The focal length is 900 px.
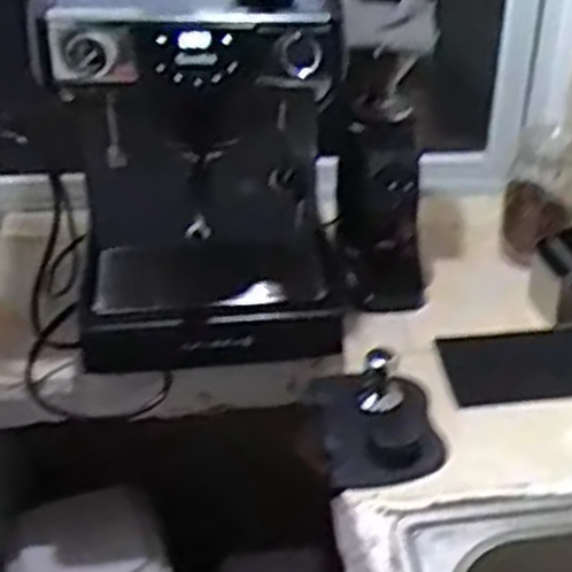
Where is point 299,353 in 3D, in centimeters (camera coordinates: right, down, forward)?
(1.9, 9.1, 121.1)

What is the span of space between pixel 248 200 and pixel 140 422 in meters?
0.339

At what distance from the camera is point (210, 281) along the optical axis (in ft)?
4.317

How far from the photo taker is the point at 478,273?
4.710 feet

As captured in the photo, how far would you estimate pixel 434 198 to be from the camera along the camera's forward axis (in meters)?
1.582

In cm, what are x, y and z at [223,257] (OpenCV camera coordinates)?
(-8.7, -3.9, 131.1)

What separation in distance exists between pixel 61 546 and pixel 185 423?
0.963 feet

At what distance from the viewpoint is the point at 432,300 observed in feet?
4.428

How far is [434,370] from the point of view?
1.226 meters

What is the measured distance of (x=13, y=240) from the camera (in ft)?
5.401

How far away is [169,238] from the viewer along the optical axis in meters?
1.263

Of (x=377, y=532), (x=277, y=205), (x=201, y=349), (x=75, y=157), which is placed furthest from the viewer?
(x=75, y=157)

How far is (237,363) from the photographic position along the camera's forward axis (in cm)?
120.9

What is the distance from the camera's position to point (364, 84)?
127.1 cm

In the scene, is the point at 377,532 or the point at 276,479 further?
the point at 276,479

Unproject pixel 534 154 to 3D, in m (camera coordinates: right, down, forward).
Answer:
(0.386, -0.205, 1.370)

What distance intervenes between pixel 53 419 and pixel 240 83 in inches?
20.54

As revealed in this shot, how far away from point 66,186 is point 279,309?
578 mm

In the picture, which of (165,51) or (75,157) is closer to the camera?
(165,51)

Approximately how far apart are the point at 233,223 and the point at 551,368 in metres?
0.562

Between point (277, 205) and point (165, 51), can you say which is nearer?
point (165, 51)

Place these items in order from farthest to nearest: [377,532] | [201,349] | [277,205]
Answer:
[277,205]
[201,349]
[377,532]

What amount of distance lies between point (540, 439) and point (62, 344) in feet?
2.151
